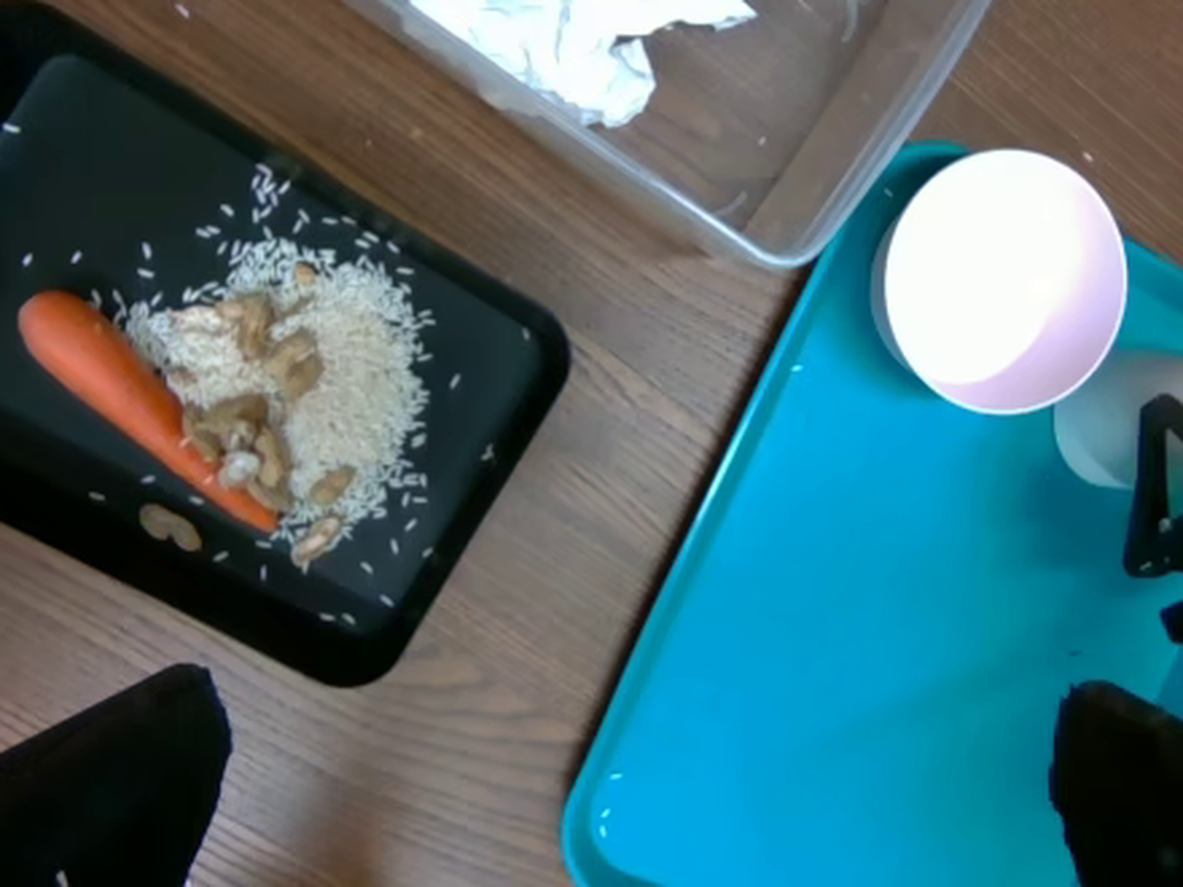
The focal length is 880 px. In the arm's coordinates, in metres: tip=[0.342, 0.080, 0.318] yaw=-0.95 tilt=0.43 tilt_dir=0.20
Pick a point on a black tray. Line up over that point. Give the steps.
Black tray: at (57, 159)
Going straight down, the gripper lands at: (515, 434)
Error right in the picture ≈ -0.196 m
Error up in the picture ≈ 0.118 m
Picture right, in the arm's axes = (cos(yaw), sin(yaw)) = (cos(-0.95), sin(-0.95)) = (0.582, -0.813)
Picture up, in the arm's axes = (-sin(yaw), cos(yaw)) = (0.813, 0.582)
Move = error right × picture right + error up × picture up = -0.196 × (0.582, -0.813) + 0.118 × (0.813, 0.582) = (-0.018, 0.228) m
Goal = tip + move = (0.342, 0.080) + (-0.018, 0.228) = (0.324, 0.308) m
Distance to move = √((-0.018)² + 0.228²) = 0.229 m
Lined up already (within 0.02 m)? 0.229 ≥ 0.02, so no
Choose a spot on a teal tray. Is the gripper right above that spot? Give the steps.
Teal tray: at (899, 592)
Going straight down, the gripper lands at: (515, 434)
Error right in the picture ≈ 0.197 m
Error up in the picture ≈ -0.083 m
Picture right, in the arm's axes = (cos(yaw), sin(yaw)) = (cos(-0.95), sin(-0.95)) = (0.582, -0.813)
Picture up, in the arm's axes = (-sin(yaw), cos(yaw)) = (0.813, 0.582)
Move = error right × picture right + error up × picture up = 0.197 × (0.582, -0.813) + (-0.083) × (0.813, 0.582) = (0.047, -0.208) m
Goal = tip + move = (0.342, 0.080) + (0.047, -0.208) = (0.389, -0.128) m
Distance to move = √(0.047² + (-0.208)²) = 0.213 m
Lined up (within 0.02 m)? 0.213 ≥ 0.02, so no
